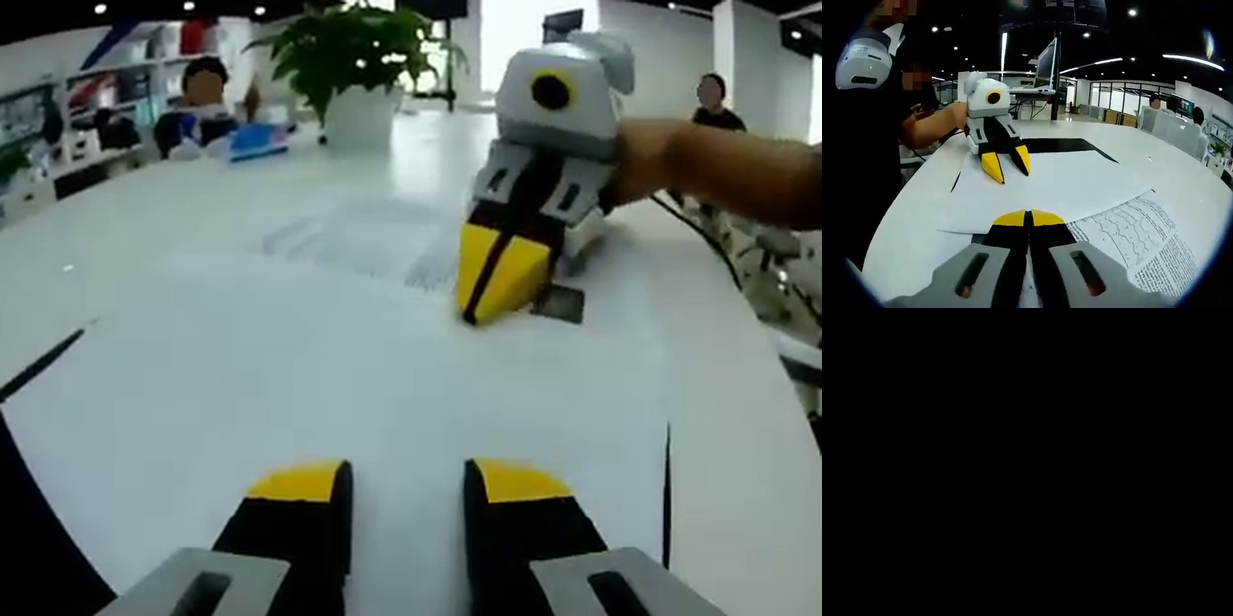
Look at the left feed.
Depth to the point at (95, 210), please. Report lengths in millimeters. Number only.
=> 473
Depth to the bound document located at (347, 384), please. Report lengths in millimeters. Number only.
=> 155
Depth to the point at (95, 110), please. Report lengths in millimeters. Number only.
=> 2789
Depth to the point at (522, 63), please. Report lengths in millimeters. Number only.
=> 185
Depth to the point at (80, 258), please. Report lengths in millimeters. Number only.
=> 299
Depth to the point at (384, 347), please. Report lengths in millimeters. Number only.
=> 174
